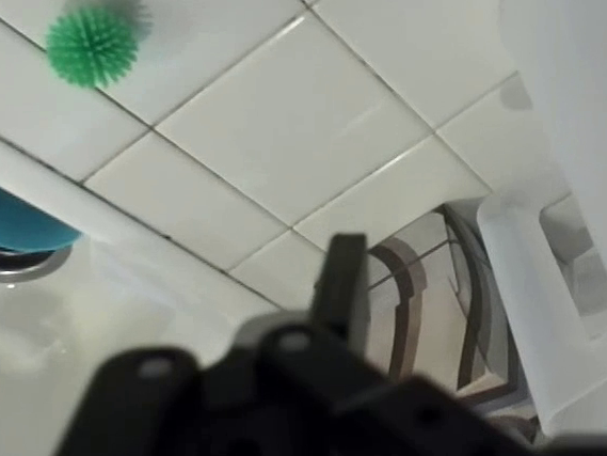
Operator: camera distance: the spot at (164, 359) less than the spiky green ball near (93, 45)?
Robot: yes
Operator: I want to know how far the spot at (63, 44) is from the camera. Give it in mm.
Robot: 364mm
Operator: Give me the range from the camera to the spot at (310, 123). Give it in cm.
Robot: 43cm
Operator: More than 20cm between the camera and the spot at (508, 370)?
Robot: yes
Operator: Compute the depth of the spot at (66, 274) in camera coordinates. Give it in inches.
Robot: 30in
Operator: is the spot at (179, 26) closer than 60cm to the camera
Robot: yes
